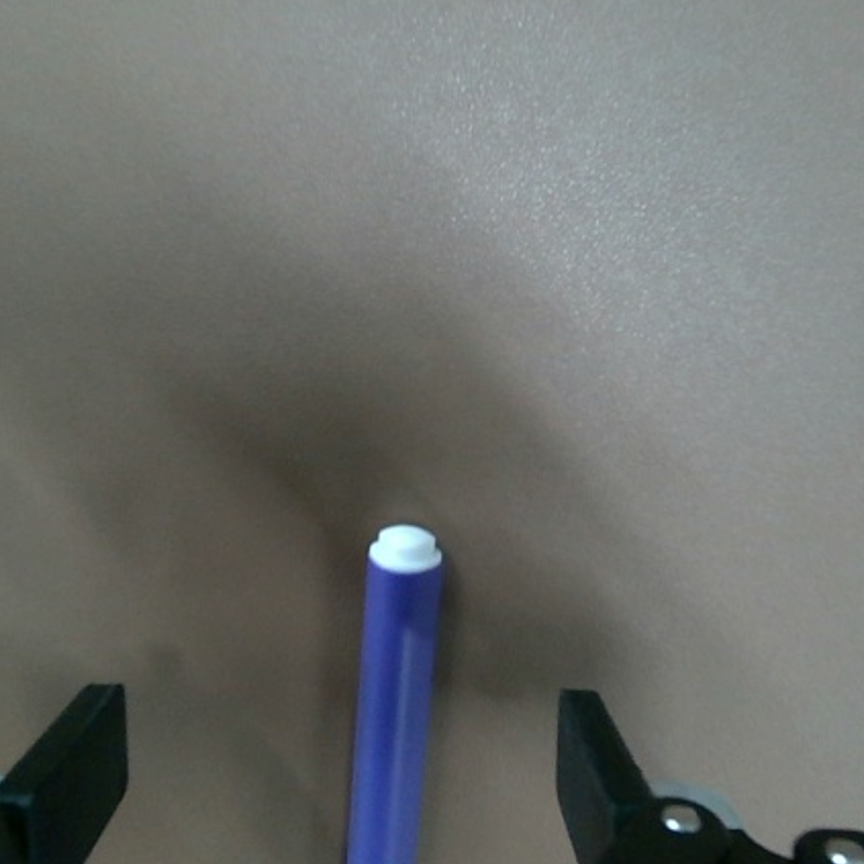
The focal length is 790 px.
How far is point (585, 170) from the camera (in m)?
0.152
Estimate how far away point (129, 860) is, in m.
0.189
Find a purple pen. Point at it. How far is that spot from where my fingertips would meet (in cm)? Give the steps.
Where the fingertips would meet: at (342, 712), depth ~ 16.4 cm
Purple pen: at (399, 711), depth ~ 16.3 cm
Forward = object depth - fingertip depth = 16.3 - 16.4 = -0.1 cm
Right of the fingertips ~ 1.2 cm
Down from the fingertips ~ -0.1 cm
Straight-line distance = sqrt(forward**2 + right**2 + down**2) = sqrt((-0.1)**2 + 1.2**2 + (-0.1)**2) = 1.2 cm
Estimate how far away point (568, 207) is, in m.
0.154
